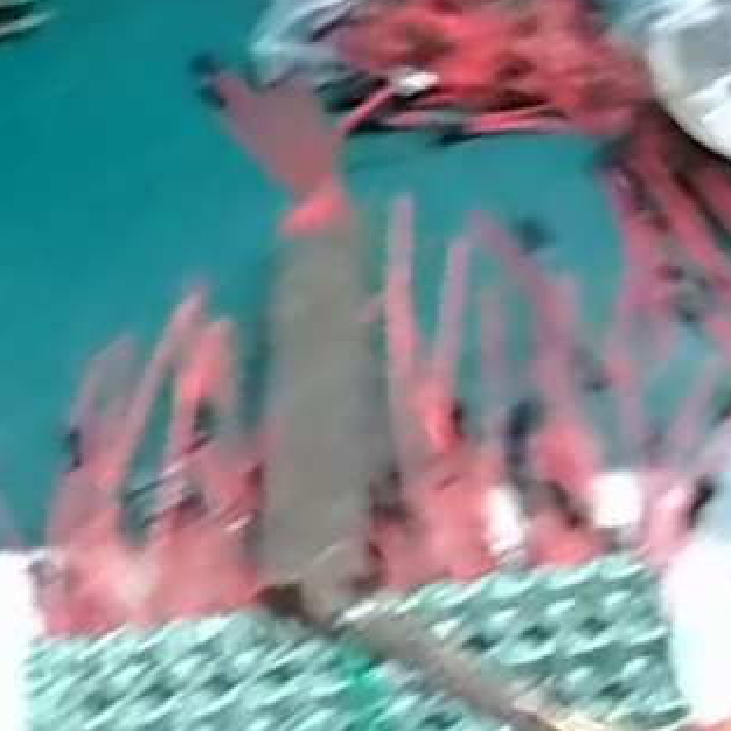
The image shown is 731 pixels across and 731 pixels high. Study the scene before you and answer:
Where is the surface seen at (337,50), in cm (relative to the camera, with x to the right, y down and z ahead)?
(-1.3, -14.5, 64.8)

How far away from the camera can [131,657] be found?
1.424ft

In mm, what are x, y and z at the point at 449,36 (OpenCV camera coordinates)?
(38, -150, 643)

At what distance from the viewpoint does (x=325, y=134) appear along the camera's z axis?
621 mm

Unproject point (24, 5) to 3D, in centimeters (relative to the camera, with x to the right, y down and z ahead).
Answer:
(-16.2, -17.0, 65.9)

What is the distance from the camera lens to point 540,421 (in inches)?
20.46

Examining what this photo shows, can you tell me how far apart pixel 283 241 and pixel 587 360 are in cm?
12.6

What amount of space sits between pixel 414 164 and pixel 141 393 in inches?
6.71

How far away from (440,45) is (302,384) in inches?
8.59

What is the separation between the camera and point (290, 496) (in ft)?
1.53

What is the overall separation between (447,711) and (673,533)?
0.11 metres

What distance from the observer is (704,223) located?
0.59 metres

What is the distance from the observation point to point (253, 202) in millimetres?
582

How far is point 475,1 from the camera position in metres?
0.67

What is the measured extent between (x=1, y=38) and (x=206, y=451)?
28.3 cm

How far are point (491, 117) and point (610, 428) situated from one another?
175mm

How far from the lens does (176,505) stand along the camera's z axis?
471mm

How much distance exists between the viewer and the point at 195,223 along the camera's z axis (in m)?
0.58
